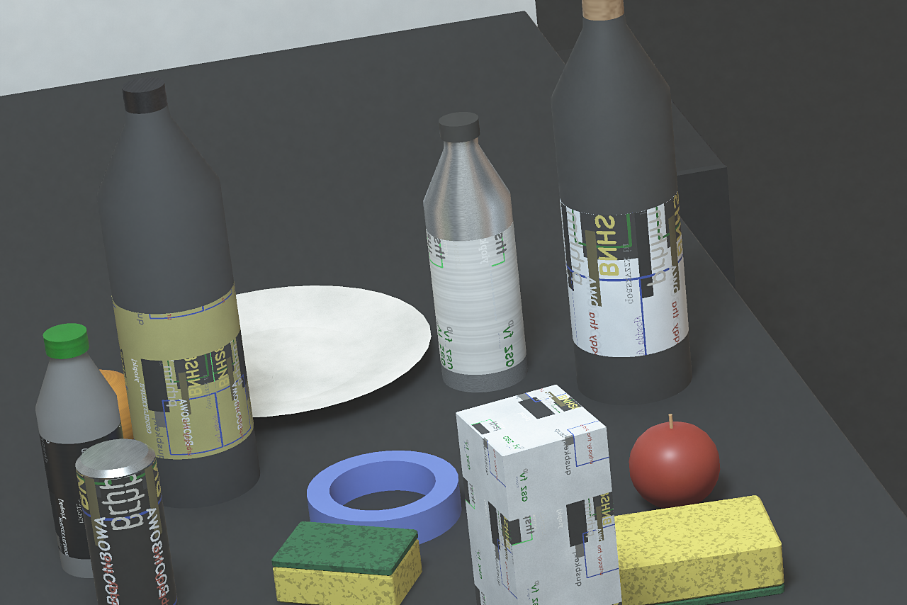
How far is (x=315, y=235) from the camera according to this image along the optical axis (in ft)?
9.227

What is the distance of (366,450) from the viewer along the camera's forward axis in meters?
2.420

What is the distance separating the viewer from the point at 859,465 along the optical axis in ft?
7.612

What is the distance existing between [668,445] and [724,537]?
116 millimetres

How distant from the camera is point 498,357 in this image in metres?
2.483

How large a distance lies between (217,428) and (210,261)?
0.416 feet

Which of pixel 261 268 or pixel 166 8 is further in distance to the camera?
pixel 166 8

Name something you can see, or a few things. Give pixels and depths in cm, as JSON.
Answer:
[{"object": "bottle", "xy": [473, 265], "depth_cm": 245.0}]

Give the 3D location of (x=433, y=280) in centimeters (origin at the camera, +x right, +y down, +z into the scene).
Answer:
(-1.5, -1.6, 248.0)

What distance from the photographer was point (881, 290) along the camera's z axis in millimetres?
4847

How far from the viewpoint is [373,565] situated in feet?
7.167

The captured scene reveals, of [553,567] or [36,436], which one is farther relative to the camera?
[36,436]

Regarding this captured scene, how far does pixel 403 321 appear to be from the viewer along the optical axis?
8.509 feet

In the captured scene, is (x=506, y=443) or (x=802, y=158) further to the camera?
(x=802, y=158)

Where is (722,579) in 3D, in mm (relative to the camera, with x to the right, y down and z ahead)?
(177, 183, 2152)

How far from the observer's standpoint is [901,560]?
2189mm

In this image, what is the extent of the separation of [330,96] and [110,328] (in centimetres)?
52.9

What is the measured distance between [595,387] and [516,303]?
9.1 cm
